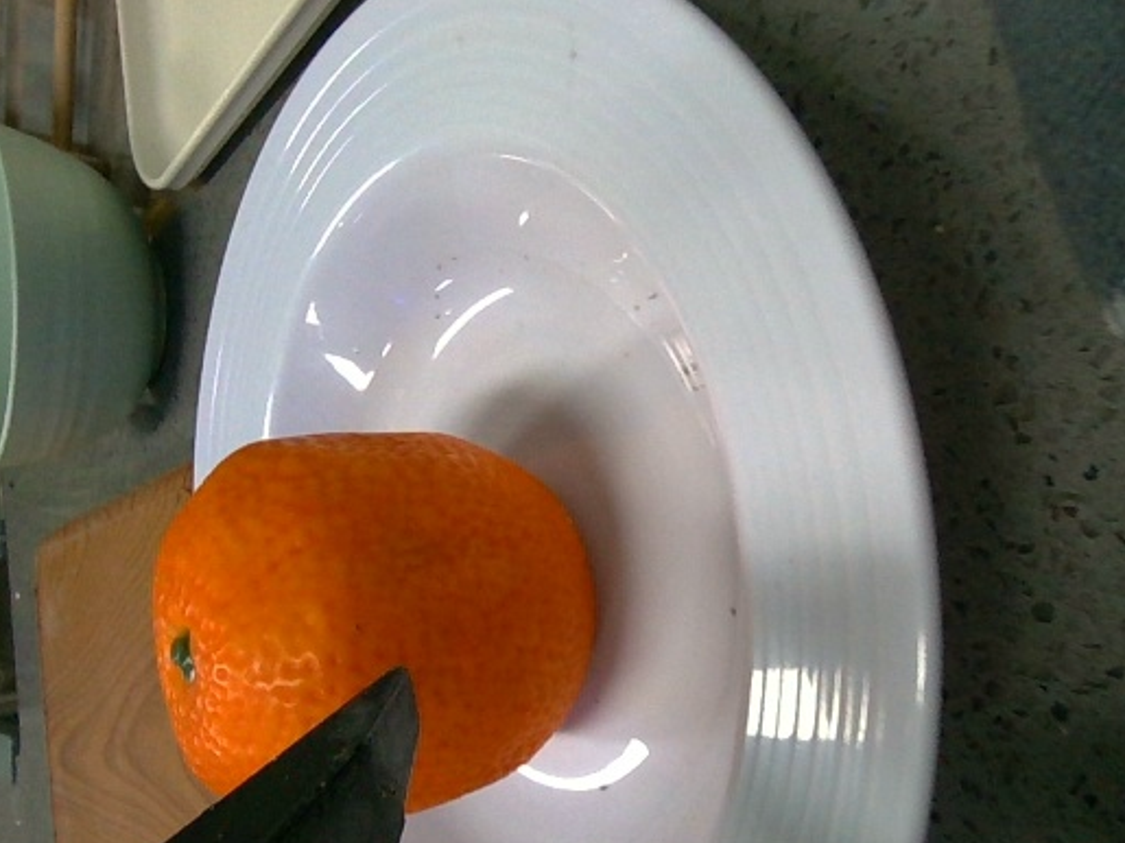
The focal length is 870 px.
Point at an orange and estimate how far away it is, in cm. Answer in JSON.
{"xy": [379, 614], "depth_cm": 12.6}
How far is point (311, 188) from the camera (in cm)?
19.2
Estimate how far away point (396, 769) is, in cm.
9.6
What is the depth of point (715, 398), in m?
0.11
